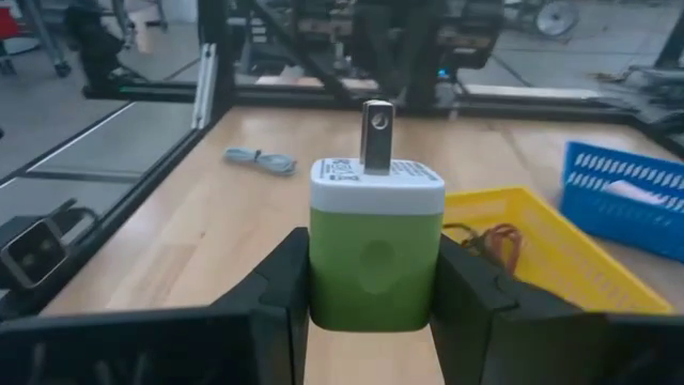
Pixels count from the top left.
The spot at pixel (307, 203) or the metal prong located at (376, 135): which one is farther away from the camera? spot at pixel (307, 203)
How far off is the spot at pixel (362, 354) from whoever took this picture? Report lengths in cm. 24.7
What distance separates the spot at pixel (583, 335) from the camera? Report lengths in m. 0.048
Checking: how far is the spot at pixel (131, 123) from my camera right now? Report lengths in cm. 247.9
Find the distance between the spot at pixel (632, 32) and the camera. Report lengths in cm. 381.7
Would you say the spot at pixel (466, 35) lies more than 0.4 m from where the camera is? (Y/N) N.
